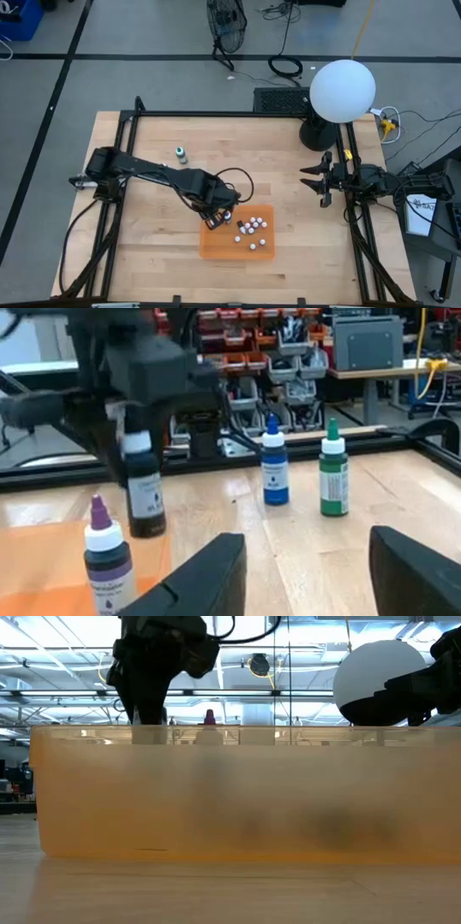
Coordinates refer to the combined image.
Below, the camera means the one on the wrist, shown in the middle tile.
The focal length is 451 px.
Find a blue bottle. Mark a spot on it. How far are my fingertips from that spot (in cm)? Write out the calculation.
Where the fingertips would meet: at (310, 543), depth ≈ 10.9 cm
Blue bottle: at (273, 464), depth ≈ 57.6 cm
Ahead = object depth - fingertip depth = 57.6 - 10.9 = 46.7 cm
Right of the fingertips ≈ -0.2 cm
Down from the fingertips ≈ -2.1 cm
Total distance = √(ahead² + right² + down²) = √(46.7² + (-0.2)² + (-2.1)²) = 46.7 cm
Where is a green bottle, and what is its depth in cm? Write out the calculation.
Pixel: (333, 470)
Edges: (331, 420), (335, 516)
Apparent size = √((335 - 331)² + (516 - 420)²) = 96 px
Physical size ≈ 11.6 cm
Distance from the camera = focal length · physical size / apparent size = 451 · 11.6 / 96 = 54.5 cm
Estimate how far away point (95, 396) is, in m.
0.355
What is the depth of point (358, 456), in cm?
76.8
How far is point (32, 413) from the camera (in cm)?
31.9
